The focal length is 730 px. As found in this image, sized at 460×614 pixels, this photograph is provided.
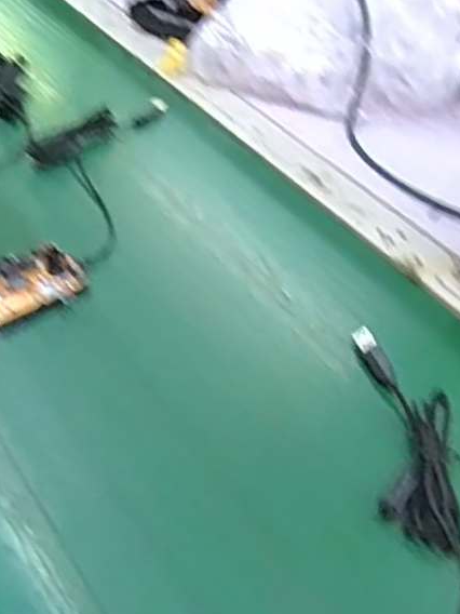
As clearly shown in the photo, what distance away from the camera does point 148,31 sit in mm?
865

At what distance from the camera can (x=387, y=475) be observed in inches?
17.91

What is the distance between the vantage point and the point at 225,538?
420 millimetres

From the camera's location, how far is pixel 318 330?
54.0 cm

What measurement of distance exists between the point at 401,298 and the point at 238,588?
272 mm

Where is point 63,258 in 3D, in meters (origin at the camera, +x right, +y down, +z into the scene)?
(-0.123, -0.035, 0.531)

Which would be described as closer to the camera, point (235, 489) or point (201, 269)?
point (235, 489)

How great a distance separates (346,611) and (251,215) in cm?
33.9

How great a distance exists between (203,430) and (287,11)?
0.489 meters

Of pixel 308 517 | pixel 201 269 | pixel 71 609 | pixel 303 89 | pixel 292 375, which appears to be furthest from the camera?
pixel 303 89

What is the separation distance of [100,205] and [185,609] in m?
0.344

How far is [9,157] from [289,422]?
352mm

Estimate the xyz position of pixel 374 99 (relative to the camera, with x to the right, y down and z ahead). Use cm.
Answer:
(14.7, -21.1, 75.8)

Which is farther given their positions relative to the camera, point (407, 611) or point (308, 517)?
point (308, 517)

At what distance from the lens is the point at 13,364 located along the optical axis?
0.478m

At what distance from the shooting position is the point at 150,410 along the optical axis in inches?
18.51

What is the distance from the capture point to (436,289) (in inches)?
23.14

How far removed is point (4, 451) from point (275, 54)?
506 millimetres

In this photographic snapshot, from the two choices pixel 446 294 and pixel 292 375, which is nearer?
pixel 292 375

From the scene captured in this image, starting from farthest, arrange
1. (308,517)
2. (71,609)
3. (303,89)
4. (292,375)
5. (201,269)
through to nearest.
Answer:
(303,89)
(201,269)
(292,375)
(308,517)
(71,609)

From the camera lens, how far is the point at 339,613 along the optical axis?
391mm

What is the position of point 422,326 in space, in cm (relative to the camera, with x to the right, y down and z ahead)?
(14.5, 1.5, 55.7)

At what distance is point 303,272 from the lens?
0.585 meters
